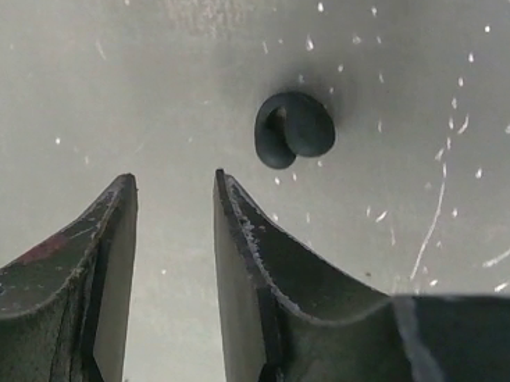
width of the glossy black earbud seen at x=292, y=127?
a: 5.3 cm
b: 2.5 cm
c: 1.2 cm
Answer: b
